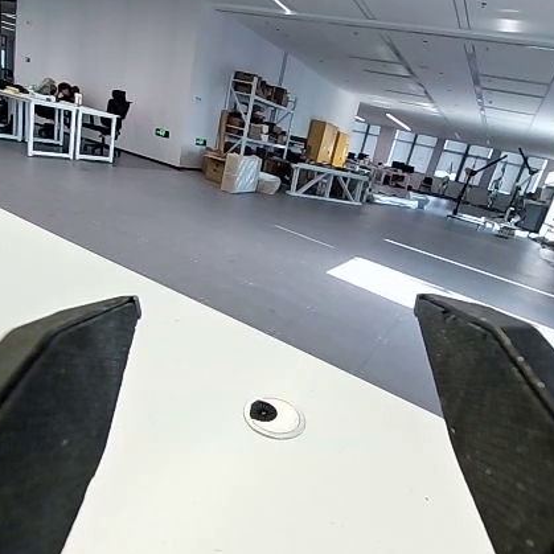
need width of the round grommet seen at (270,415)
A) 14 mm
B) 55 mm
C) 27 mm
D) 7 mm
B

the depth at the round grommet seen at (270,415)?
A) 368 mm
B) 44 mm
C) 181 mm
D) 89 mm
A

